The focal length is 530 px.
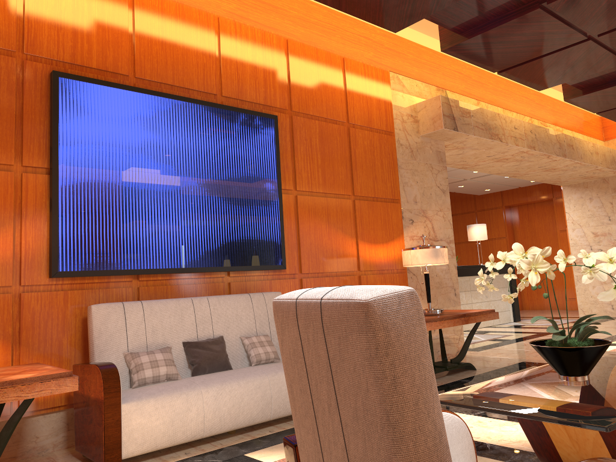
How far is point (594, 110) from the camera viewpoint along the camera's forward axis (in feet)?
26.1

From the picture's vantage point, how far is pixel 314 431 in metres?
1.23

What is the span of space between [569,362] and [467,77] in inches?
238

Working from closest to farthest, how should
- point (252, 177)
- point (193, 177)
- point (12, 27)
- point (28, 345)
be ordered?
1. point (28, 345)
2. point (12, 27)
3. point (193, 177)
4. point (252, 177)

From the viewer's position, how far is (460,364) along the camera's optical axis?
533 centimetres

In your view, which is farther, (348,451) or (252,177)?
(252,177)

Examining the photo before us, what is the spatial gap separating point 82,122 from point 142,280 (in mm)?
1240

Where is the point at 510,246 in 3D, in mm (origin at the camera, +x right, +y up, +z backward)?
(5203, -958, -13702)

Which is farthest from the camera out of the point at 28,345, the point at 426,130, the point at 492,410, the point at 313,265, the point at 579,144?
the point at 579,144

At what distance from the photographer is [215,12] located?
486cm

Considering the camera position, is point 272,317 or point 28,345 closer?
point 28,345

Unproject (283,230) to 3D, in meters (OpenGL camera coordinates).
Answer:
(-0.23, -0.19, -4.89)

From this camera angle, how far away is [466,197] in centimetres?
1464

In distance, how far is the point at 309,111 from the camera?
5417 millimetres

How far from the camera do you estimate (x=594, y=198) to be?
35.7 ft

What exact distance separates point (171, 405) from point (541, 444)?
2.08 m

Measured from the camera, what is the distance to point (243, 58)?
16.3 ft

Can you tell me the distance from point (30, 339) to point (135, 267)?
822 mm

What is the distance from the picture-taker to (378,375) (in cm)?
92

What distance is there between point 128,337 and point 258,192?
174 cm

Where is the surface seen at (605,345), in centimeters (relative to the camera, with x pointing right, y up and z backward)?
(125, -57, -223)

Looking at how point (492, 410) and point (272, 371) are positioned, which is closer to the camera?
point (492, 410)

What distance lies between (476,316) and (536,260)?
3.18 metres
